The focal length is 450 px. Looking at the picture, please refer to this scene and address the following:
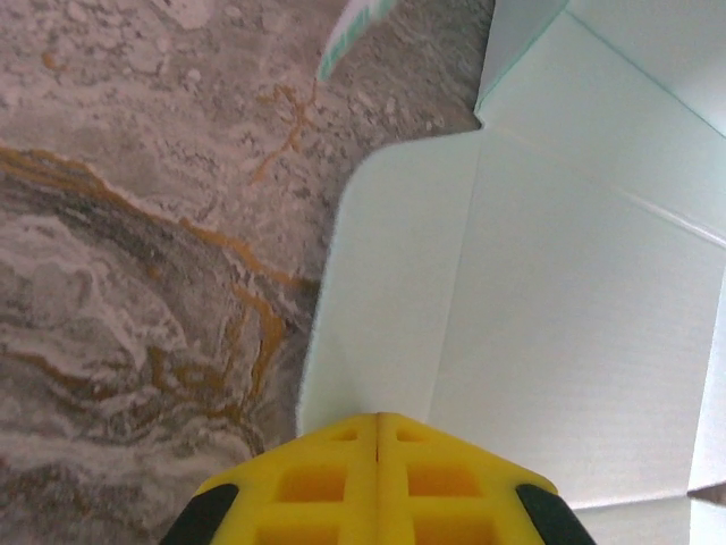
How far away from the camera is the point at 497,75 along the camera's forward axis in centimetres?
10.9

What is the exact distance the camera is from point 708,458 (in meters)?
0.184

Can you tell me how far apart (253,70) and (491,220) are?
0.067 metres

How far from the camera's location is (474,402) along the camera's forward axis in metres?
0.116

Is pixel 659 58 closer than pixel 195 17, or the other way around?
pixel 195 17

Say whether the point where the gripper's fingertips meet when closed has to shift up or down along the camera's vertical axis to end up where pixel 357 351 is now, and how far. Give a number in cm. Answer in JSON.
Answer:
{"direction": "up", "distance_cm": 1.8}

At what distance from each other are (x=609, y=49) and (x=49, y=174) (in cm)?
14.5

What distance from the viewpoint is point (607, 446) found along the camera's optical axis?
14.8 cm

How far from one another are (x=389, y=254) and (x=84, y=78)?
6.4 cm

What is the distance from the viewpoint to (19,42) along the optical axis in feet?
0.219

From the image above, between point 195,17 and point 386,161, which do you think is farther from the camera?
point 386,161

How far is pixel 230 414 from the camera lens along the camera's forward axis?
0.086 m

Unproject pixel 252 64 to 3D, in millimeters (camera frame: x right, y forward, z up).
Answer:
(-22, 84, 40)

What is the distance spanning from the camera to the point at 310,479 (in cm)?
7.1

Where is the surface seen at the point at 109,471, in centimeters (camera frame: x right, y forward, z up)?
(-4.5, 7.7, -3.5)

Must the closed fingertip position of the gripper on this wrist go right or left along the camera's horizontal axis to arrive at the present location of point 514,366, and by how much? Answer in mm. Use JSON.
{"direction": "right", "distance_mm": 39}

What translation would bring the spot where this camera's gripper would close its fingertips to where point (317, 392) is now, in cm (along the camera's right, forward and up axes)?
(-1.2, 0.1, 1.0)

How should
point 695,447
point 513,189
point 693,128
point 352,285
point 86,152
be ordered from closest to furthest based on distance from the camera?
point 86,152, point 352,285, point 513,189, point 693,128, point 695,447

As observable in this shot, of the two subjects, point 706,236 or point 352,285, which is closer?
point 352,285

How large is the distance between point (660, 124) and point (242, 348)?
14.8cm

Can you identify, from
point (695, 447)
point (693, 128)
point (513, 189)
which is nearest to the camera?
point (513, 189)

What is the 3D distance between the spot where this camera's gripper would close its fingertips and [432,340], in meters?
0.028

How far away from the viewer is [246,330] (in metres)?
0.087

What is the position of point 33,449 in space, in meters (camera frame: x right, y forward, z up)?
(-0.054, 0.071, -0.028)

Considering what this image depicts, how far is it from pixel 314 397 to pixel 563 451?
0.289 feet

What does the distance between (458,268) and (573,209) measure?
0.151 feet

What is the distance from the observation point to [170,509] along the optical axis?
82 mm
